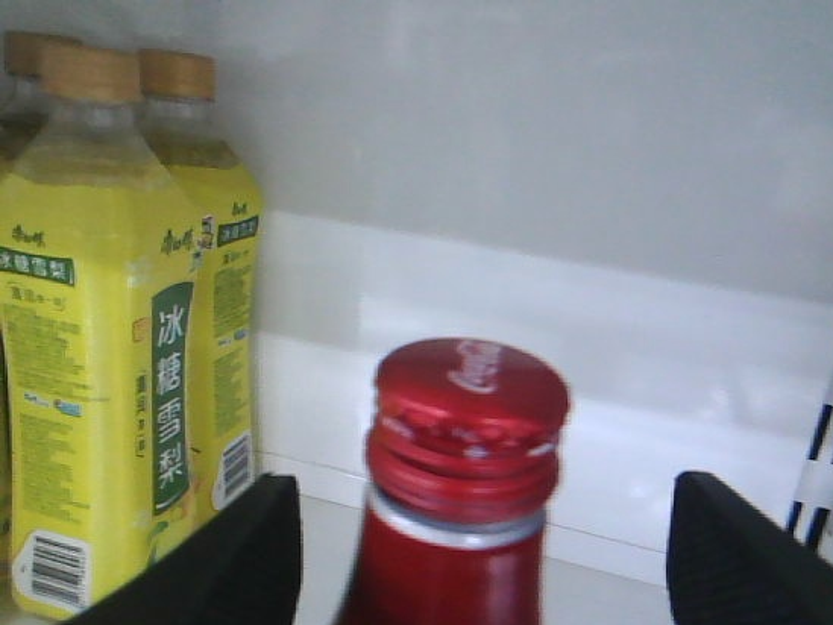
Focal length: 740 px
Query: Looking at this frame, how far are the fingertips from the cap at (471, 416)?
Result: Measured at the fingertips, my distance to the cap at (471, 416) is 34 mm.
